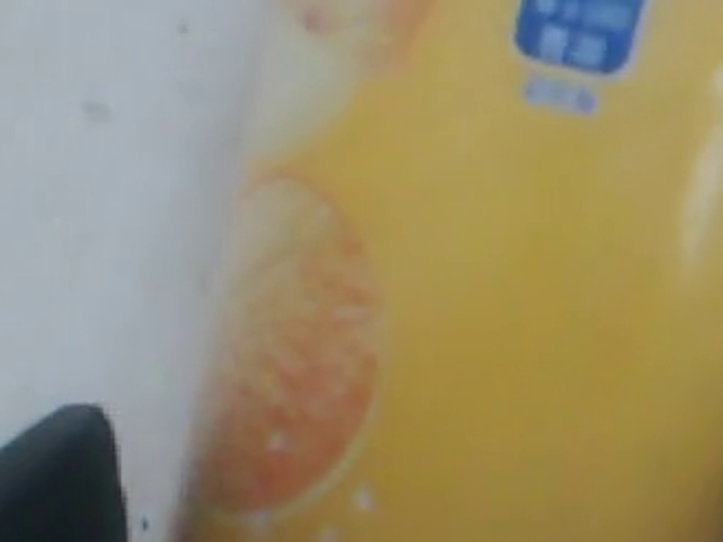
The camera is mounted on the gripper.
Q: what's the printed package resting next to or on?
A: It's on or against a whitish surface with a few dark specks.
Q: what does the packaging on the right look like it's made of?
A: It looks like shiny, smooth plastic.
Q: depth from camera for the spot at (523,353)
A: 3.8 inches
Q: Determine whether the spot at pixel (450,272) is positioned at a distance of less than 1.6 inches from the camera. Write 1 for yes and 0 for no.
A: 0
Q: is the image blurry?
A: Yes, quite blurry
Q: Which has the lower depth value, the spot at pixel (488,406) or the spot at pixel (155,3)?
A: the spot at pixel (488,406)
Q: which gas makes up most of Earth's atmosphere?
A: Nitrogen
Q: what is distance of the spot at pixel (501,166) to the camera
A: 3.7 inches
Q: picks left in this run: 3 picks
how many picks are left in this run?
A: 3 picks
